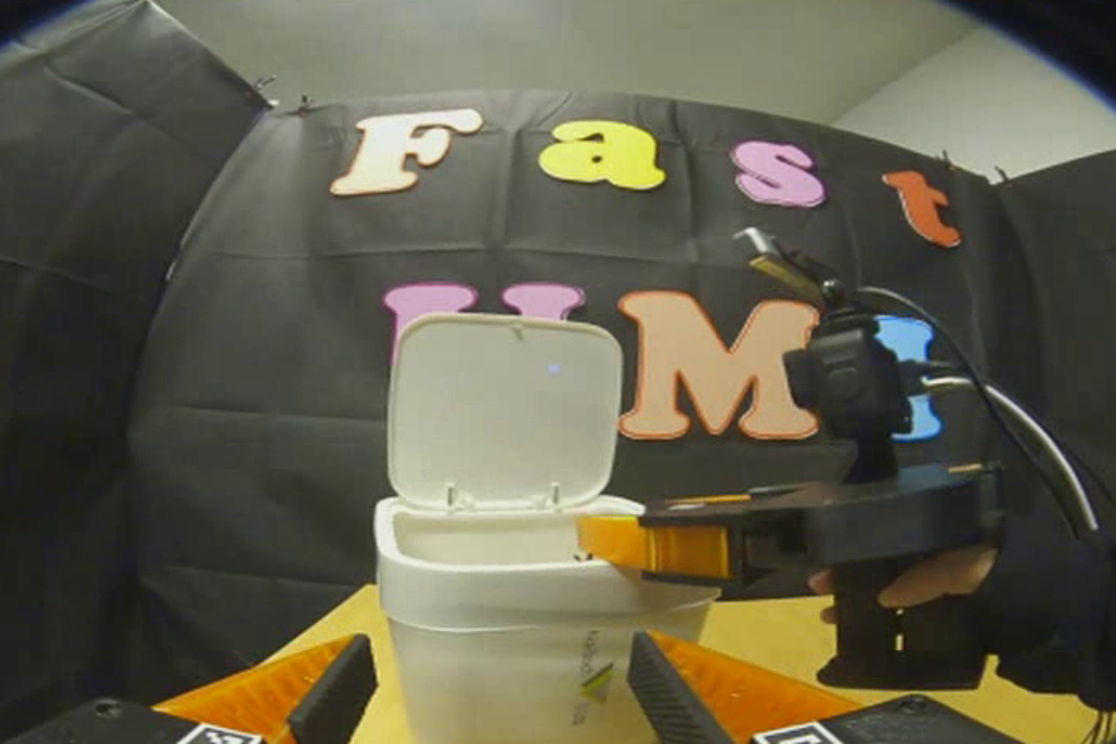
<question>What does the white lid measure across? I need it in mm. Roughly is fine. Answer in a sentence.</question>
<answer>I'd say 199 mm.</answer>
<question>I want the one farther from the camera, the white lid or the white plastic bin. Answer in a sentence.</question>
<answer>The more distant is the white lid.</answer>
